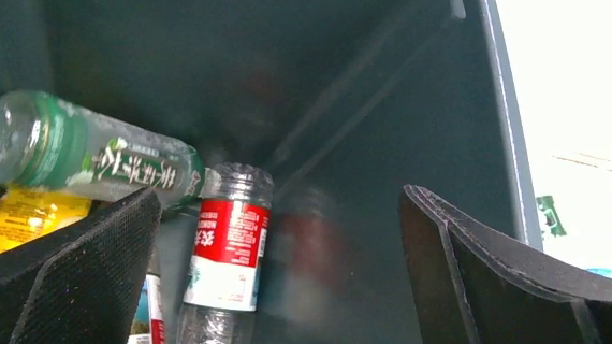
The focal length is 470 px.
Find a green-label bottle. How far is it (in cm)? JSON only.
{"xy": [88, 154], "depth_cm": 31.4}
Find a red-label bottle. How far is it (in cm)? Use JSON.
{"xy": [229, 251], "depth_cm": 36.5}
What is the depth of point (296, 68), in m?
0.337
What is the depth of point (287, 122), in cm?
39.6
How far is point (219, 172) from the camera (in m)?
0.402
